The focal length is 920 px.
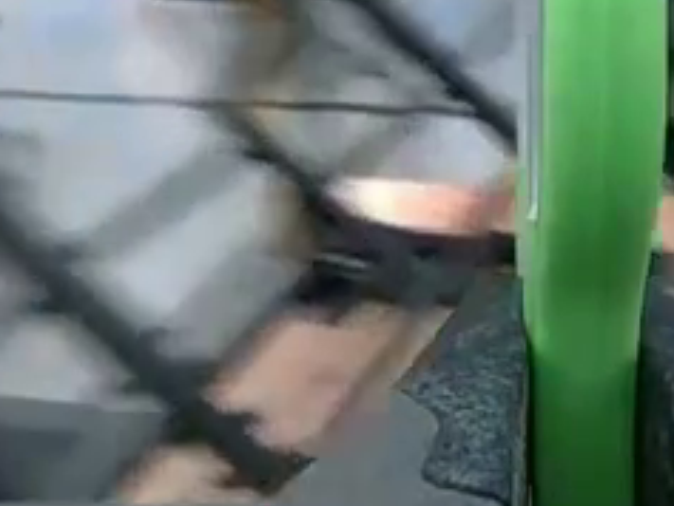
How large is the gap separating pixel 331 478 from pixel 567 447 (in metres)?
0.029

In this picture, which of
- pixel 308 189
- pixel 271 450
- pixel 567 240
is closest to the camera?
pixel 567 240

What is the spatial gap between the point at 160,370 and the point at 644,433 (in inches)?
10.59

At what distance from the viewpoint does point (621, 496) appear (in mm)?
84

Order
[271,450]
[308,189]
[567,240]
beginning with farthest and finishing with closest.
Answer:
[308,189], [271,450], [567,240]

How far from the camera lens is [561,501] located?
85 millimetres

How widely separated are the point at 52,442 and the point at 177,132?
233.4 cm

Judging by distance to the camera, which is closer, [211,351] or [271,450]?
[271,450]

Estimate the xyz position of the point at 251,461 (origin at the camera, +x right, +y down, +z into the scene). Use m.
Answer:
(-0.028, 0.072, 0.337)

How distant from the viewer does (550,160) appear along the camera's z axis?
75 millimetres

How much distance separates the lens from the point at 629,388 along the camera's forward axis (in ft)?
0.269

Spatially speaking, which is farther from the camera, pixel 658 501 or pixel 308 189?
pixel 308 189

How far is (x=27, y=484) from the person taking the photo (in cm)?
85.2

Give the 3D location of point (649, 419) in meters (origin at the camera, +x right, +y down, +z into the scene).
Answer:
(0.029, 0.015, 0.083)

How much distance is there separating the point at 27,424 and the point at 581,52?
928 millimetres

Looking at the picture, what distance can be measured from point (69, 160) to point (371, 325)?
8.528ft

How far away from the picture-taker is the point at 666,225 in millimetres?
660

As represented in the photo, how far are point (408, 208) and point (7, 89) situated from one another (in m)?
3.314

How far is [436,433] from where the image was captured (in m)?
0.068

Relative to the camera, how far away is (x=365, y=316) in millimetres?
665

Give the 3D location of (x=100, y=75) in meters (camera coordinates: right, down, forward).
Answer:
(-0.901, -0.699, 3.723)

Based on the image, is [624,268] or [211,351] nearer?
[624,268]

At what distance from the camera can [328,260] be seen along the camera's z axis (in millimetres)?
673
